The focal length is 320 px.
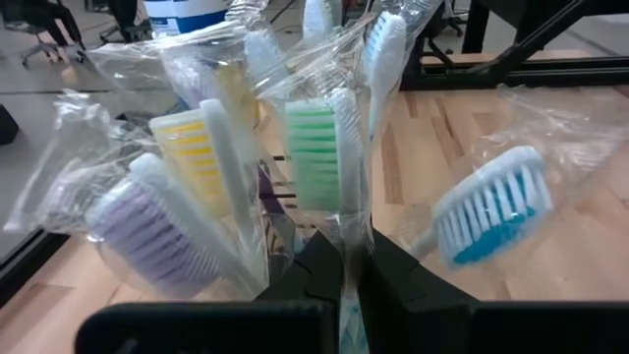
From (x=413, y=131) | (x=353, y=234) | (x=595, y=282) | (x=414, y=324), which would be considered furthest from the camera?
(x=413, y=131)

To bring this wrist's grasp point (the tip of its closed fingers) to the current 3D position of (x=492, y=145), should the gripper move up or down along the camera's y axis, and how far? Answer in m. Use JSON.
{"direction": "up", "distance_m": 0.053}

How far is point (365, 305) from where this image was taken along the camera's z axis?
0.083m

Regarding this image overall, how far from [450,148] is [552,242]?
124 mm

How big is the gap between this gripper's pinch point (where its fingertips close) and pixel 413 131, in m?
0.252

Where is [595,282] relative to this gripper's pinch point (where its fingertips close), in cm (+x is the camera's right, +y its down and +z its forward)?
(15.4, 4.2, 7.7)

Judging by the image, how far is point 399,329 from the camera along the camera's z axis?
0.197 feet

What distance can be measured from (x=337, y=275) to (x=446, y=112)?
0.341 metres

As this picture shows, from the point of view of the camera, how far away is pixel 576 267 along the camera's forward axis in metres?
0.194

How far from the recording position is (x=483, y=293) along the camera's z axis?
0.189 m

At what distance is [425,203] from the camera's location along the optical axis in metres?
0.250

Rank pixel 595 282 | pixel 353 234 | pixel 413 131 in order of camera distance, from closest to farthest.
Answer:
pixel 353 234 → pixel 595 282 → pixel 413 131

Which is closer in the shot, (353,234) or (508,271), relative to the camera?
(353,234)

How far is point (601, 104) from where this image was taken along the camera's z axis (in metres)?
0.345

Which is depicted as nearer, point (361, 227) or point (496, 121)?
point (361, 227)

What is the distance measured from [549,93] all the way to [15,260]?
0.541m

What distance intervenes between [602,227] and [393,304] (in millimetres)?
237

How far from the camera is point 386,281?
0.219 ft

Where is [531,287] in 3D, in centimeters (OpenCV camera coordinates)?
(12.7, 6.4, 18.7)

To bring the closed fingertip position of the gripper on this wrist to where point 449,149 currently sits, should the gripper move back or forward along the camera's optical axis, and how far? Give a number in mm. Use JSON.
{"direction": "forward", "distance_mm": 196}

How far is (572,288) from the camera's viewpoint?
185mm

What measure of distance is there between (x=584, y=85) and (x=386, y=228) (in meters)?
0.348

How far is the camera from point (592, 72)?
382mm

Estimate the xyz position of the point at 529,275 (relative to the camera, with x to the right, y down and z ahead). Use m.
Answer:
(0.130, 0.059, 0.194)

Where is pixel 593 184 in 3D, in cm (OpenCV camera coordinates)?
(21.8, 0.4, 24.9)

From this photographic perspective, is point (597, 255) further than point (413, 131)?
No

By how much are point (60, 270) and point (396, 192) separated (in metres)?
0.255
